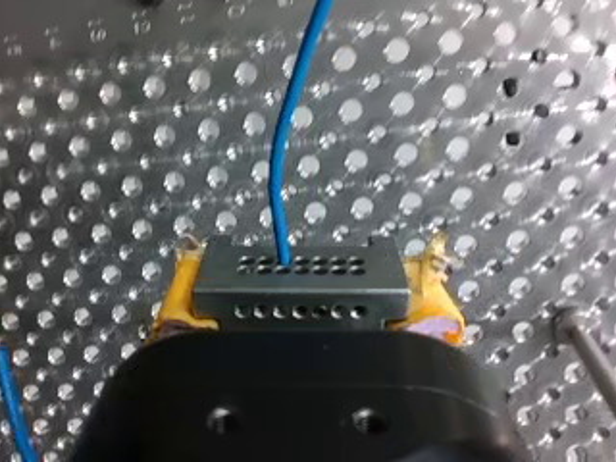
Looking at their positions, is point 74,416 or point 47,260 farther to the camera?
point 74,416

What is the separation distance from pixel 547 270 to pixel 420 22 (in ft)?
0.363

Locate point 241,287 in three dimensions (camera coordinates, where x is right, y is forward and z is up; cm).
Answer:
(-1.3, 11.1, -1.1)

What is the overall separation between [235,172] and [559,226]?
133 millimetres

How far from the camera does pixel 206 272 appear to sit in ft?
0.382

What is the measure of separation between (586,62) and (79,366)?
26.2 centimetres

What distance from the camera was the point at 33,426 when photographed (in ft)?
0.989

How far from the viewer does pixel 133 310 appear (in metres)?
0.273

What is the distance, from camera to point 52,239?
10.61 inches

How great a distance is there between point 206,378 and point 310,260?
0.159 ft

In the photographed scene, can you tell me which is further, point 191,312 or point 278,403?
point 191,312

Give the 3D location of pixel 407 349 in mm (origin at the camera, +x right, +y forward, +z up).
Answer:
(13, 78, -16)

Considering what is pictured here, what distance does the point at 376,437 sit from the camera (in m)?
0.065

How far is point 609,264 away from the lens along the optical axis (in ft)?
0.759

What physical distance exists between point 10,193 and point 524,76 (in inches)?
8.97

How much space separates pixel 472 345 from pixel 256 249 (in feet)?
0.517

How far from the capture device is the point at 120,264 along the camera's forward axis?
26.7cm

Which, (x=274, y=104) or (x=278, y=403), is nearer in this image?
(x=278, y=403)

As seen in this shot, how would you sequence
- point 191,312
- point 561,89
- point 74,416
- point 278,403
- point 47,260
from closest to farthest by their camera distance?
point 278,403 < point 191,312 < point 561,89 < point 47,260 < point 74,416

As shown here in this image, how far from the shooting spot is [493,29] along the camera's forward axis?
0.708 feet

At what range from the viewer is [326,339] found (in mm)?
80

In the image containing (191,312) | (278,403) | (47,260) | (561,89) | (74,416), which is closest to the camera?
(278,403)

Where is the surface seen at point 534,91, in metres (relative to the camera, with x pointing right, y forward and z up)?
(0.085, 0.219, 0.052)
